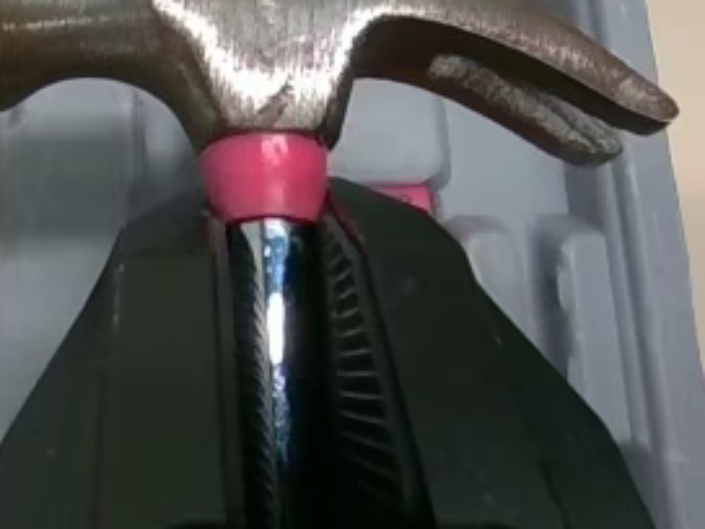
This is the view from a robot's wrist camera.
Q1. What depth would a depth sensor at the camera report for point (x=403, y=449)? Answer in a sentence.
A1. Its depth is about 6.7 cm.

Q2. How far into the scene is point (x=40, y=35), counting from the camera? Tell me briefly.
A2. Depth: 8.9 cm.

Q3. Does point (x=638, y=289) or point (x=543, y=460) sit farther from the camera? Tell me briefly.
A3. Point (x=638, y=289), by depth.

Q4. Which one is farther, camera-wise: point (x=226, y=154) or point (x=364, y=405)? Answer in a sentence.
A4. Point (x=226, y=154) lies farther out.

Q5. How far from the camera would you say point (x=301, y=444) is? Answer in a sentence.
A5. Its depth is about 8.4 cm.

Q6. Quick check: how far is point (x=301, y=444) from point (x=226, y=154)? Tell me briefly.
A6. 2.7 cm or so.

